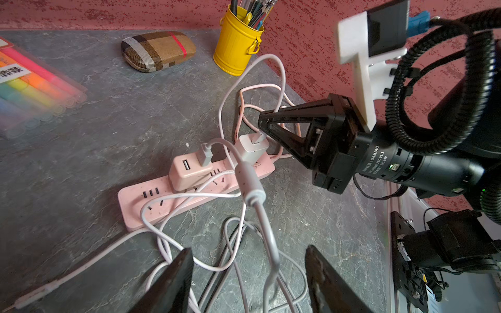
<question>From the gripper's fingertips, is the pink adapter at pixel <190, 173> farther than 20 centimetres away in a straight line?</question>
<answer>No.</answer>
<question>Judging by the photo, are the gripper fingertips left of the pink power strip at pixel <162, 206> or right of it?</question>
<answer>Right.</answer>
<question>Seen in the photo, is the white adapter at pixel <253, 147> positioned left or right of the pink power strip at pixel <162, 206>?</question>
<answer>Right.</answer>
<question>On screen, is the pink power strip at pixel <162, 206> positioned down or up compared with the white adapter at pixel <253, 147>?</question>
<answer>Down.</answer>
